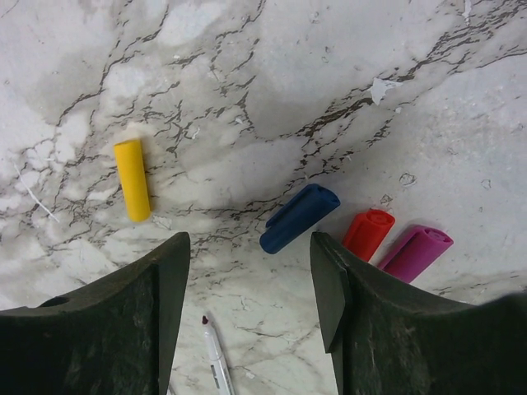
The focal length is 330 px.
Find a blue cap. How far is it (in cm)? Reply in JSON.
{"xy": [315, 201], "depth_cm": 13.3}
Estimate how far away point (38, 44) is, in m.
0.142
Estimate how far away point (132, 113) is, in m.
0.146
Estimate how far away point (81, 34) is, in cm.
13.5
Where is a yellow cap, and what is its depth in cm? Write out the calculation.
Location: (128, 154)
Endpoints: (121, 182), (145, 179)
Size in the image = √((145 - 121)² + (182 - 179)²) = 24 px
True size ≈ 1.1 cm
Distance from the camera = focal length · true size / size in the image = 330 · 1.1 / 24 = 15.1 cm
